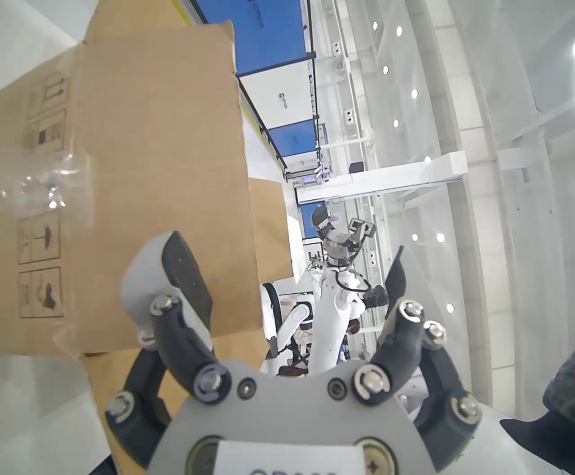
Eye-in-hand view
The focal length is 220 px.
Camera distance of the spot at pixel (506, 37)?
Around 9.9 ft.

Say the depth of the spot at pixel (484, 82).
Around 12.0 ft.

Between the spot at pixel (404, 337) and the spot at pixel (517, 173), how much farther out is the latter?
Around 11.8 ft.

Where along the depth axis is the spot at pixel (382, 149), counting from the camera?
Around 19.5 ft.

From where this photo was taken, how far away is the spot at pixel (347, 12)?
Around 18.2 ft.

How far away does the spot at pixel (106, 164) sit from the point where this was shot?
Around 0.5 ft.

